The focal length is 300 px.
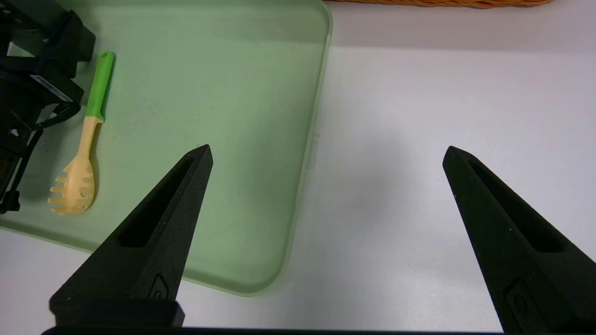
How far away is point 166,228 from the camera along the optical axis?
0.248 ft

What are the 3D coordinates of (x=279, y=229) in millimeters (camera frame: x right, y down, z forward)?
(-18, 49, 249)

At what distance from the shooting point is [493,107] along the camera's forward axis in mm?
234

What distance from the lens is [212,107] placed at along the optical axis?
28.7 centimetres

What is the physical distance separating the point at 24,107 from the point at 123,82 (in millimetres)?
86

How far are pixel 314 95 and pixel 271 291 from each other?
0.554ft

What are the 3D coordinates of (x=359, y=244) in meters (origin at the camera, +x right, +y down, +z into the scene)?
(0.046, 0.058, 0.234)

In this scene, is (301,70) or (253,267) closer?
(253,267)

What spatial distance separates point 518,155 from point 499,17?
11.8 centimetres

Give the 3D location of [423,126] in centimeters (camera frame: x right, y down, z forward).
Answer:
(9.9, -3.5, 24.3)

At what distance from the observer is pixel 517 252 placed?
0.240 feet

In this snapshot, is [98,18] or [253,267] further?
[98,18]

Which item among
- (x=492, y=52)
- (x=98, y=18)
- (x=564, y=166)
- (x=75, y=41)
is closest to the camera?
(x=564, y=166)

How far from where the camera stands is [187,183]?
92 mm

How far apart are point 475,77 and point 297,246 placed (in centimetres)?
19.8

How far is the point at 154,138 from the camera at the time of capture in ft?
0.96

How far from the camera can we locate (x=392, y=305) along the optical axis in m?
0.22

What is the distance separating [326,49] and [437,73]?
0.319ft

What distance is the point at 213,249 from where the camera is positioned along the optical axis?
25.8cm

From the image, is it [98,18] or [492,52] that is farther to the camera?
[98,18]

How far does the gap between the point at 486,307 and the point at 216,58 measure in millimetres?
309

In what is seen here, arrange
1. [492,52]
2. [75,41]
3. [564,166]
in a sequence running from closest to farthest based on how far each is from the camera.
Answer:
[564,166], [492,52], [75,41]

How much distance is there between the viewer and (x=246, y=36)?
29.6 centimetres
